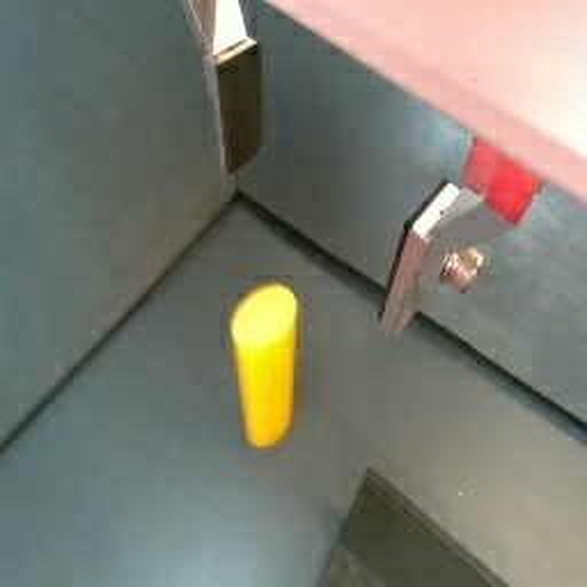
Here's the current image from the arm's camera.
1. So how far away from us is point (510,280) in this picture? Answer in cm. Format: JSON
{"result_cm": 26.9}
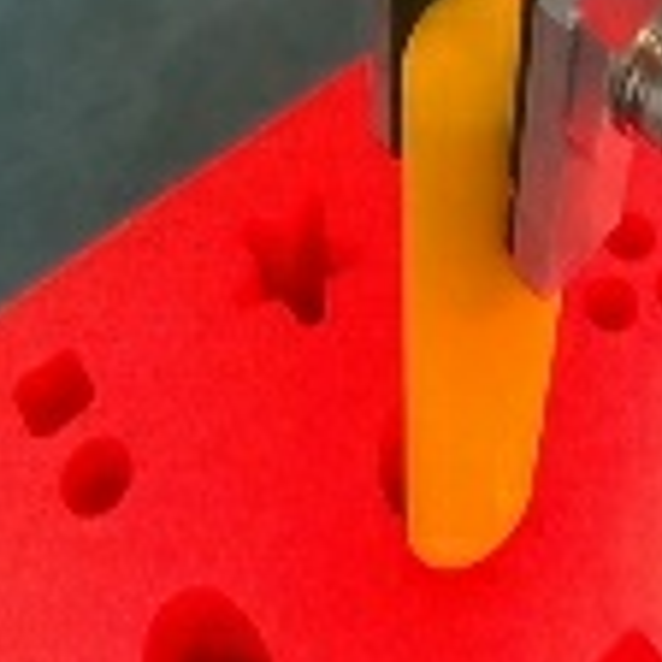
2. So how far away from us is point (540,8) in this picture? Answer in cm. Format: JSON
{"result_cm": 10.4}
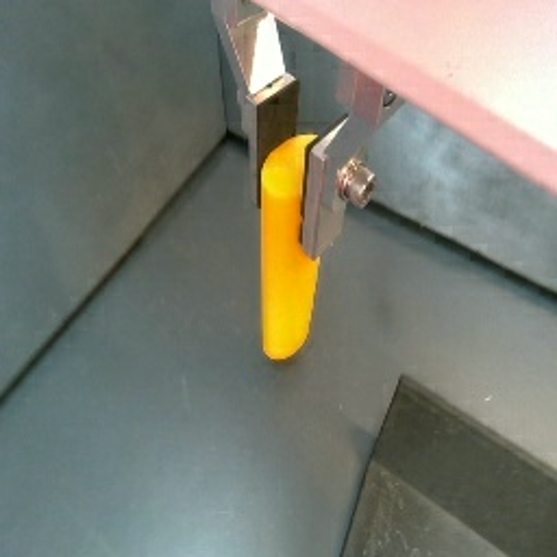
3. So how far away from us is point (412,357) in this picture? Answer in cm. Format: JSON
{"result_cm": 23.0}
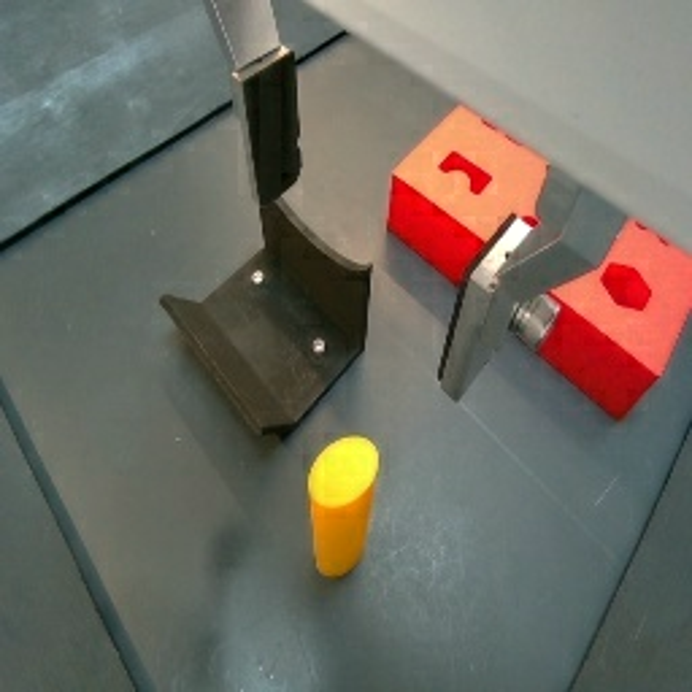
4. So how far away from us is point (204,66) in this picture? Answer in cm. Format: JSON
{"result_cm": 47.2}
